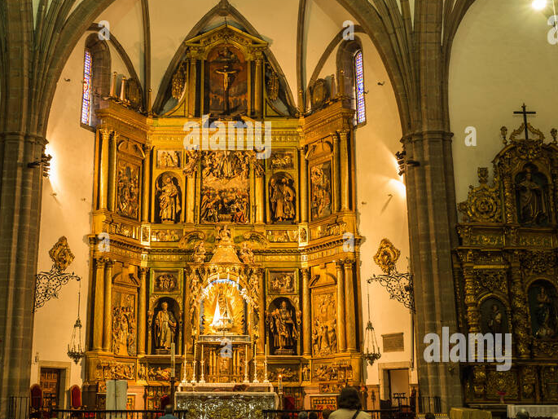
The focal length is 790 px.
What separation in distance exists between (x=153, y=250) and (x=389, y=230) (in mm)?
7535

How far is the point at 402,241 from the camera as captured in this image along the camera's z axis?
22239 mm

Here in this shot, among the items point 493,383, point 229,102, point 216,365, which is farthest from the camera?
point 229,102

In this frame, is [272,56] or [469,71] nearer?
[469,71]

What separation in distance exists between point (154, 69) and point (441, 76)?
35.2ft

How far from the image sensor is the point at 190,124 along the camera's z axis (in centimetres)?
2621

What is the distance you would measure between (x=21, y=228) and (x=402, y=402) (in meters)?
11.0

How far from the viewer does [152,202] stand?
84.3ft

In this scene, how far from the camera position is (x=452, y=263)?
19.4m

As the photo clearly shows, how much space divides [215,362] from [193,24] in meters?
11.4

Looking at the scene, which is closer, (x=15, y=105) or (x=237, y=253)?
(x=15, y=105)

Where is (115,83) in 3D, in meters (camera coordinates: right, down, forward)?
(-5.36, -4.12, 25.41)

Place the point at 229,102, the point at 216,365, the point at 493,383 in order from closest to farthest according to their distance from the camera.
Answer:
1. the point at 493,383
2. the point at 216,365
3. the point at 229,102

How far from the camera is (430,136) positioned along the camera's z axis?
65.0 feet

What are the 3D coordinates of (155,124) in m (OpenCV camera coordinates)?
(-4.13, -2.85, 26.14)

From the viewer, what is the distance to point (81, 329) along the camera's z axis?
22.2m

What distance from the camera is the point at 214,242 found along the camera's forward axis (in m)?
25.0

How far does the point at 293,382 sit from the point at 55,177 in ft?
30.3

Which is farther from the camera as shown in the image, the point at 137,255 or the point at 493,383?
the point at 137,255

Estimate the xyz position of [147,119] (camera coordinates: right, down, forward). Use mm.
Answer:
(-4370, -2997, 25944)

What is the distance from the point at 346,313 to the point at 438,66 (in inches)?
305

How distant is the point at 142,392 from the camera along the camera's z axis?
23261 millimetres

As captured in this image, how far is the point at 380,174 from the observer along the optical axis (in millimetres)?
23599
